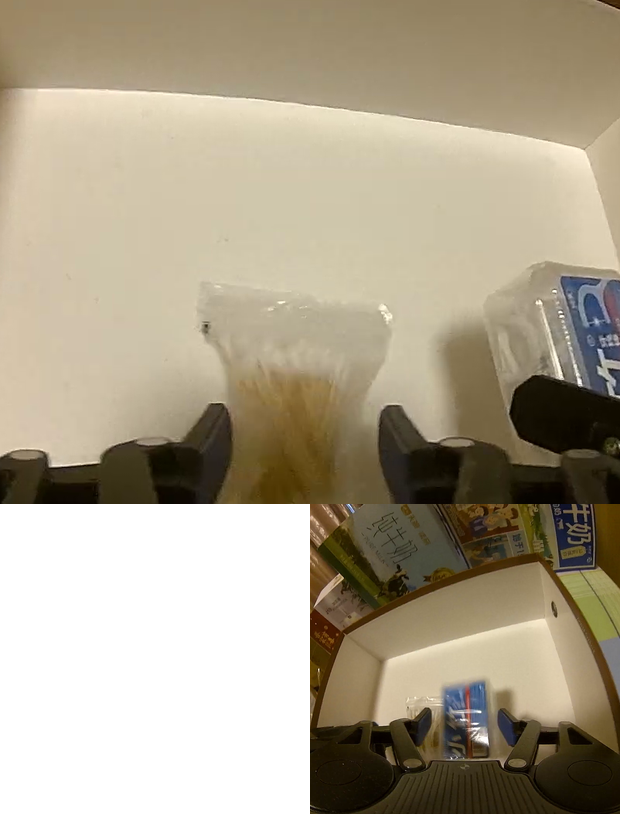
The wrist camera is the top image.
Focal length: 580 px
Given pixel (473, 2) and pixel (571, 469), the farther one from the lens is pixel (473, 2).
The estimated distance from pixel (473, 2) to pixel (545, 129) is 11 centimeters.
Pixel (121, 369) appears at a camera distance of 20 centimeters.
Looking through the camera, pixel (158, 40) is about 23 centimeters away.
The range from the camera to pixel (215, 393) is 21 centimeters.
